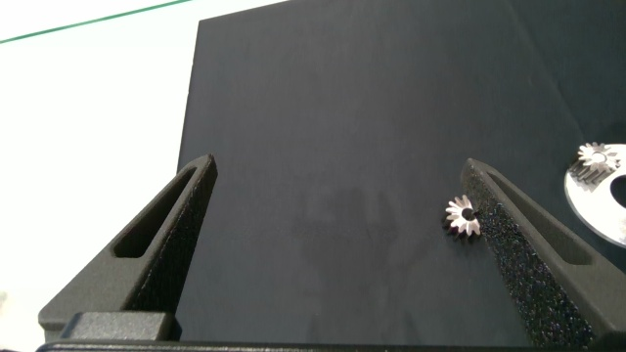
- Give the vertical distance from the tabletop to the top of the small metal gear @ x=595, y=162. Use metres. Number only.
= 0.04
